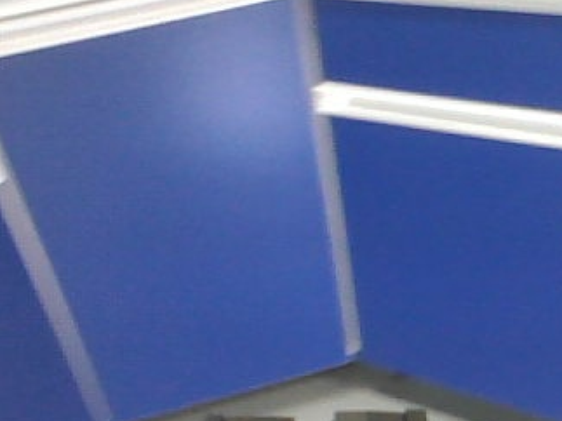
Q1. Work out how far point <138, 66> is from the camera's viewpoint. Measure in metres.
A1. 0.941 m.

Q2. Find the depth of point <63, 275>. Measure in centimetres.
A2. 105.5 cm.

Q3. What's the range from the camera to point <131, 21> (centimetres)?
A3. 91.6 cm.

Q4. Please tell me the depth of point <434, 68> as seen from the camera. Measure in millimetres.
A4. 909 mm.

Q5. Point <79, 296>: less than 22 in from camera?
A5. No.

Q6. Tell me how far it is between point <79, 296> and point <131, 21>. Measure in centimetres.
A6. 35.9 cm.

